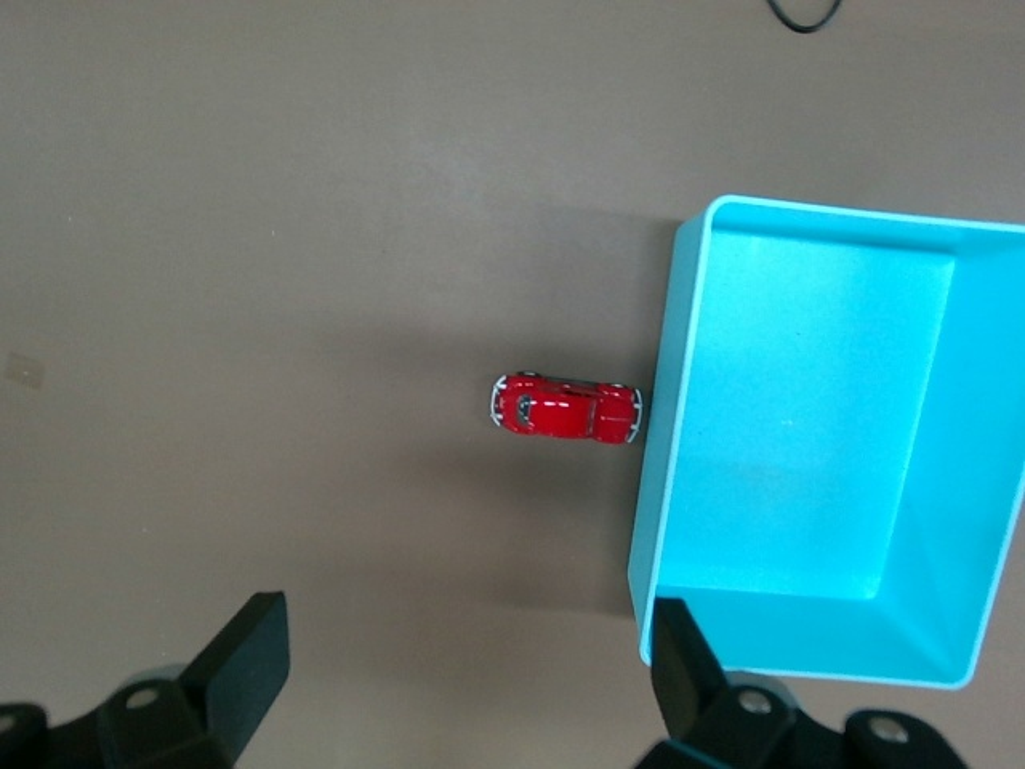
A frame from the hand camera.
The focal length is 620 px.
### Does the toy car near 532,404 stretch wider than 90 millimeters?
no

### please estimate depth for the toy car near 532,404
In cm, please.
46.1

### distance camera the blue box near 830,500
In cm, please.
51.6

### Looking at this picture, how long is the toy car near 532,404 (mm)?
117

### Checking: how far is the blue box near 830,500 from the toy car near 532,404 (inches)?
10.6

